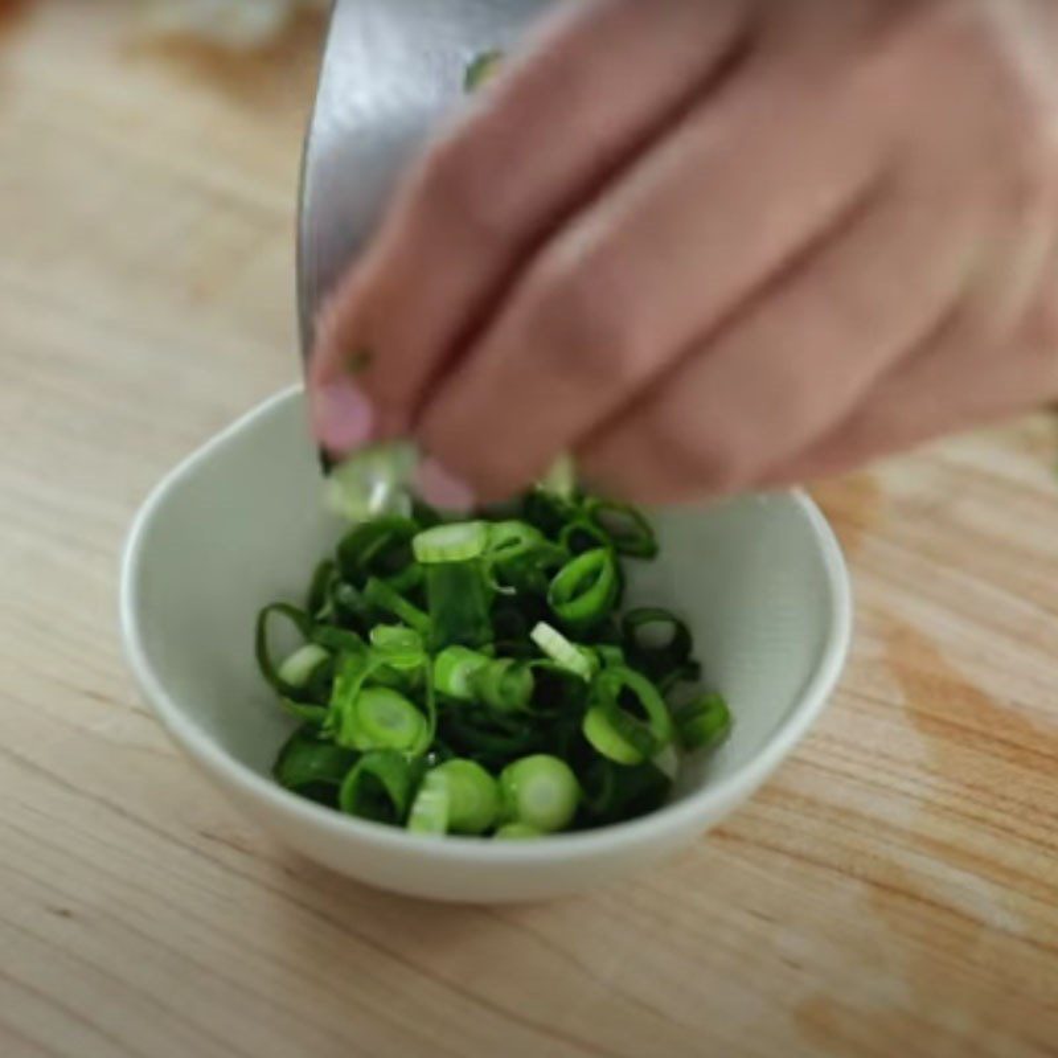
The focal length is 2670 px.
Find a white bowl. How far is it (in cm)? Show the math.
Pixel: (275, 550)
Opposite edges: (122, 624), (825, 693)
Size in pixels = sqrt((825 - 122)^2 + (693 - 624)^2) = 706 px
True size: about 10.6 cm
Distance from the camera = focal length * true size / size in pixels = 2670 * 10.6 / 706 = 40.1 cm
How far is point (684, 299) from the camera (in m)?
0.291
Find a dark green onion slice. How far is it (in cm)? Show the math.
Pixel: (627, 714)
Opposite edges: (603, 669), (650, 755)
Size in pixels = sqrt((650 - 603)^2 + (755 - 669)^2) = 98 px
True size: about 1.4 cm
Distance from the camera = focal length * true size / size in pixels = 2670 * 1.4 / 98 = 38.1 cm
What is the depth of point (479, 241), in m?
0.296
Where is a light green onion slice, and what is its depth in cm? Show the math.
Pixel: (540, 792)
Opposite edges: (504, 770), (575, 813)
Size in pixels = sqrt((575 - 504)^2 + (813 - 770)^2) = 83 px
True size: about 1.2 cm
Distance from the camera = focal length * true size / size in pixels = 2670 * 1.2 / 83 = 38.6 cm
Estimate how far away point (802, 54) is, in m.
0.291
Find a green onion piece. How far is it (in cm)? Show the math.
Pixel: (372, 482)
Opposite edges: (328, 507), (417, 456)
Size in pixels = sqrt((417 - 328)^2 + (507 - 456)^2) = 103 px
True size: about 1.3 cm
Distance from the camera = focal length * true size / size in pixels = 2670 * 1.3 / 103 = 33.7 cm
